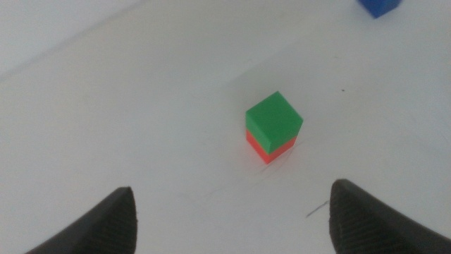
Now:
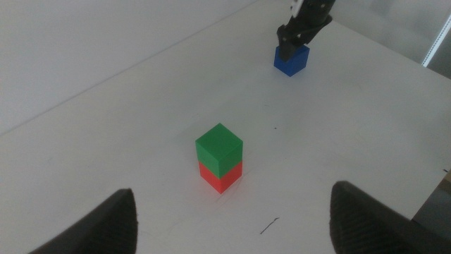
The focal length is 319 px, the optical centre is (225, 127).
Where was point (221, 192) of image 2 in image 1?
[268, 162]
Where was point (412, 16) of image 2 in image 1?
out of view
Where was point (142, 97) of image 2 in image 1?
[188, 29]
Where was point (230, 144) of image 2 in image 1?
[287, 123]
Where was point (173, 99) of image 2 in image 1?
[223, 35]
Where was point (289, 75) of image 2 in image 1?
[375, 17]
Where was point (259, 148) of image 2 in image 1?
[319, 113]
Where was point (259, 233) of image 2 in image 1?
[305, 218]
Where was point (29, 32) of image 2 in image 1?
out of view
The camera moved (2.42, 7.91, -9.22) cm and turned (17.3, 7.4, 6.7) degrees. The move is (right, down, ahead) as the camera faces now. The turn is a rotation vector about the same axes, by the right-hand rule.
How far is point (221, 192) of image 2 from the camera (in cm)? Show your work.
Match in image 1: (268, 162)
Lens distortion: small
With the camera's turn undone = (268, 162) rotated by (-17.3, -7.4, -6.7) degrees = (238, 262)
Parallax in y = 262 - 192 = 70 px
Pixels from centre = 262 - 127 = 135 px
Depth = (focal length * move down - pixels from centre * move ahead) / parallax = (319 * 7.91 - 135 * (-9.22)) / 70 = (2523.29 - (-1244.7)) / 70 = 3767.99 / 70 = 53.8 cm
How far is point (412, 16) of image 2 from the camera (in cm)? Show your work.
Match in image 1: out of view, so can't triangulate
Estimated depth ≈ 79.4 cm
